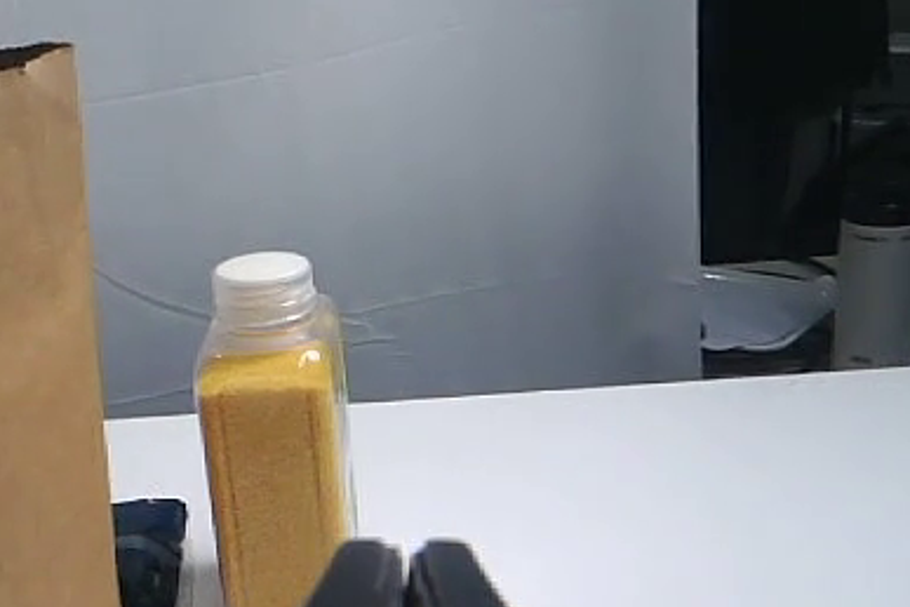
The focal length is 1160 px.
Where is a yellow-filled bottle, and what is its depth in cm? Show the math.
Position in the image: (273, 394)
Endpoints: (207, 453), (343, 444)
Size in pixels = sqrt((343 - 207)^2 + (453 - 444)^2) = 136 px
Physical size: about 5.5 cm
Depth = focal length * physical size / size in pixels = 1160 * 5.5 / 136 = 46.9 cm
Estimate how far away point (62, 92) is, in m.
0.368
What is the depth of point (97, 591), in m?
0.431
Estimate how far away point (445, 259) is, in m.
0.981
